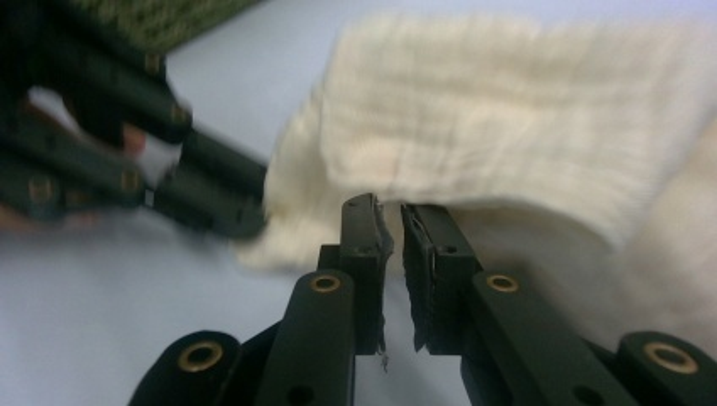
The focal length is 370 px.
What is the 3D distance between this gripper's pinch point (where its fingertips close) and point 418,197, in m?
0.018

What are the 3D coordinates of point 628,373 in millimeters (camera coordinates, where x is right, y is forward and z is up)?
(41, 55, -25)

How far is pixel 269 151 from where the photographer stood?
17.8 cm

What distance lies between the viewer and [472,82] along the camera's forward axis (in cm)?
11.2

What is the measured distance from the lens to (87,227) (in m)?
0.168

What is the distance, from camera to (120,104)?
0.443 ft

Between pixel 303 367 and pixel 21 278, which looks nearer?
pixel 303 367

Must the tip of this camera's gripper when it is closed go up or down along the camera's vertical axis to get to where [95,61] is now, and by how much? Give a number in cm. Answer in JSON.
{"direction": "up", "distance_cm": 5.9}

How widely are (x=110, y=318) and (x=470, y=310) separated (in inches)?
5.60

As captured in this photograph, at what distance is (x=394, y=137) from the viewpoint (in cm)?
11.3

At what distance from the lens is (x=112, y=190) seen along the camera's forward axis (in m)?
0.129

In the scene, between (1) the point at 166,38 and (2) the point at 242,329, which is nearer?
(2) the point at 242,329

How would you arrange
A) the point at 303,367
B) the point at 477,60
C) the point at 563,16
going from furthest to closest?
the point at 563,16
the point at 477,60
the point at 303,367

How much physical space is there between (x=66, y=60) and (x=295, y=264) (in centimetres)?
10.6

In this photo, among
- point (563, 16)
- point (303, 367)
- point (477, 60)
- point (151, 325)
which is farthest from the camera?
point (563, 16)

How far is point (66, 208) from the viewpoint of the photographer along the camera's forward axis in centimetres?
12.4

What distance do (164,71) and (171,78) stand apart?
0.083 m

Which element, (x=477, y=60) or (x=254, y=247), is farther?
(x=254, y=247)

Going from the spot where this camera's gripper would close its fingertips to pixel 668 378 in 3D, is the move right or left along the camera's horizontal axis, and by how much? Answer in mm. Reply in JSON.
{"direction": "right", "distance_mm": 34}

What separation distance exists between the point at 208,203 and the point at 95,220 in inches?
2.80

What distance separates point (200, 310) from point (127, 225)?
0.060 metres

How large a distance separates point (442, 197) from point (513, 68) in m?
0.048

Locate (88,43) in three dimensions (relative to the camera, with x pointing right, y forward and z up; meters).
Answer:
(-0.098, 0.132, 0.059)

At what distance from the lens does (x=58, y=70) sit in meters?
0.126

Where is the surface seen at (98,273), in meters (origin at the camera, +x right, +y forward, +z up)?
(-0.110, 0.155, -0.029)

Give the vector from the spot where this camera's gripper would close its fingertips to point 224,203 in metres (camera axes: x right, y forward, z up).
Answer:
(-0.062, 0.033, 0.008)

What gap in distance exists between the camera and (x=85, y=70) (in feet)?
0.420
